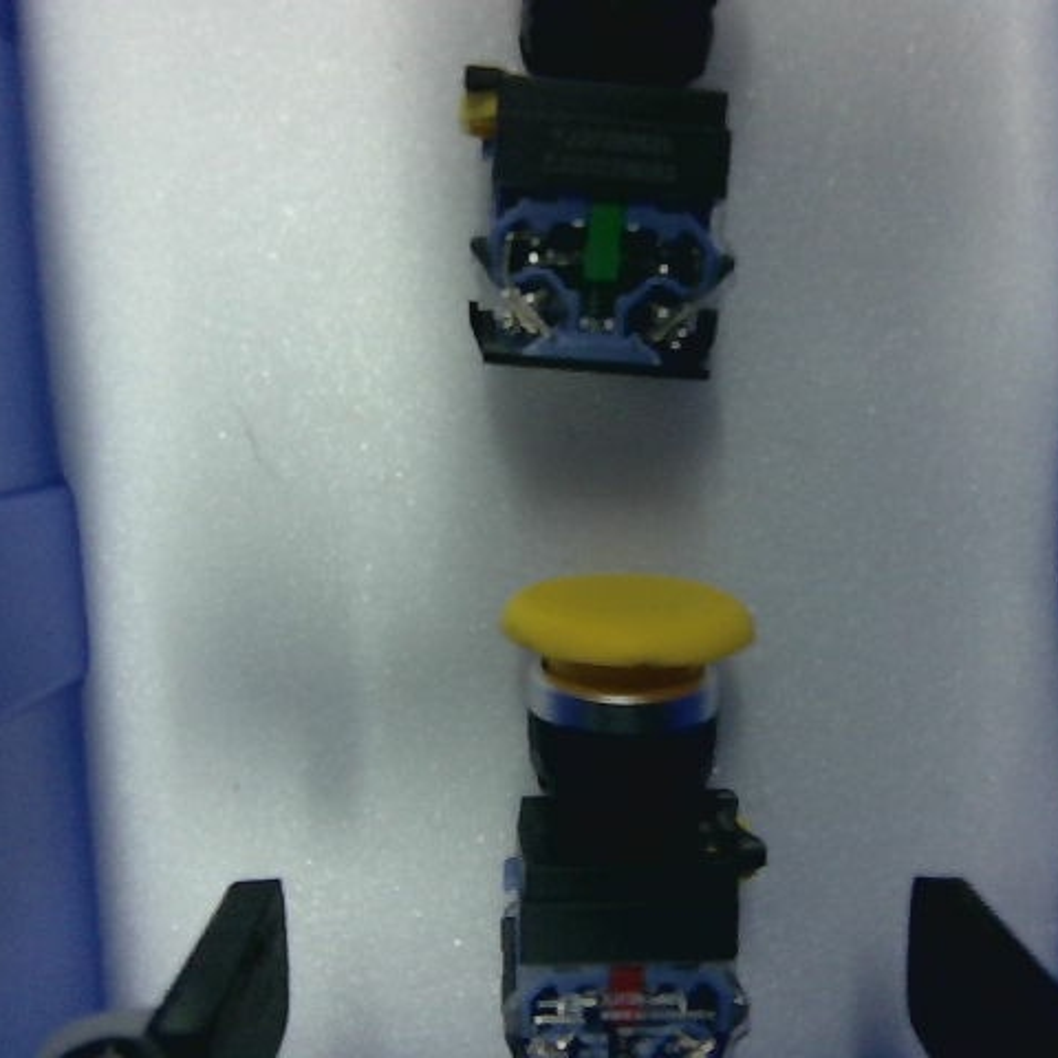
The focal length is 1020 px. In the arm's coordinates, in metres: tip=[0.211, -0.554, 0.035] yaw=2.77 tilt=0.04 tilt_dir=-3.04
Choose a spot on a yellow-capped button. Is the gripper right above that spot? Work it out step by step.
Yellow-capped button: at (622, 772)
Where the gripper would land: (607, 899)
Error right in the picture ≈ 0.002 m
Error up in the picture ≈ 0.022 m
Picture right, in the arm's axes = (cos(yaw), sin(yaw)) = (cos(2.77), sin(2.77)) = (-0.932, 0.363)
Picture up, in the arm's axes = (-sin(yaw), cos(yaw)) = (-0.363, -0.932)
Move = error right × picture right + error up × picture up = 0.002 × (-0.932, 0.363) + 0.022 × (-0.363, -0.932) = (-0.010, -0.020) m
New position = tip + move = (0.211, -0.554) + (-0.010, -0.020) = (0.201, -0.574) m
Distance to move = √((-0.010)² + (-0.020)²) = 0.022 m
Lined up (within 0.02 m)? 0.022 ≥ 0.02, so no
